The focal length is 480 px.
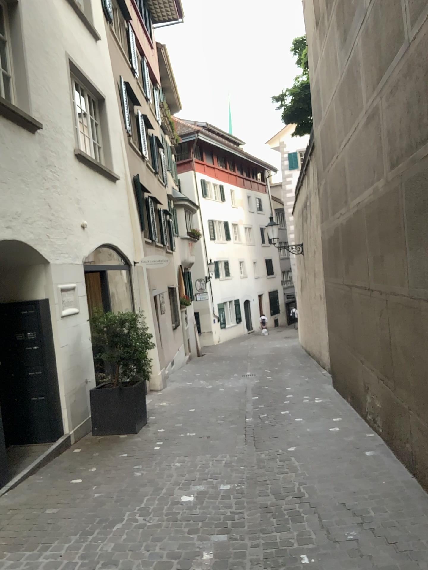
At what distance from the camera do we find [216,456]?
4867 millimetres

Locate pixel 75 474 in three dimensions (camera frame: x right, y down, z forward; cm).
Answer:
(-136, 187, 468)

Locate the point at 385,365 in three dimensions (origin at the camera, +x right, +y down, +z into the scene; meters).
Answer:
(1.53, 0.73, 4.30)

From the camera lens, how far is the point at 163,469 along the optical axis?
462cm

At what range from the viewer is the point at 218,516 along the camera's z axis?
11.5 ft

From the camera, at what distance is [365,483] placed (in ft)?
12.4

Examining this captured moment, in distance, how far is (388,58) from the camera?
3605 millimetres

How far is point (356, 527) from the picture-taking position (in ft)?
10.2

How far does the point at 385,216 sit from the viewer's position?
3.82 metres

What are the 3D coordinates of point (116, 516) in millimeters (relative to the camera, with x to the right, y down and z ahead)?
(-747, 1763, 3621)

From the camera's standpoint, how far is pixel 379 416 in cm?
467

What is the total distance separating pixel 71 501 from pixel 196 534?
1.30 metres

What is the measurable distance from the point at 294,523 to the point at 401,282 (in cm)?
188

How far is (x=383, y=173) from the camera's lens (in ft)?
12.4
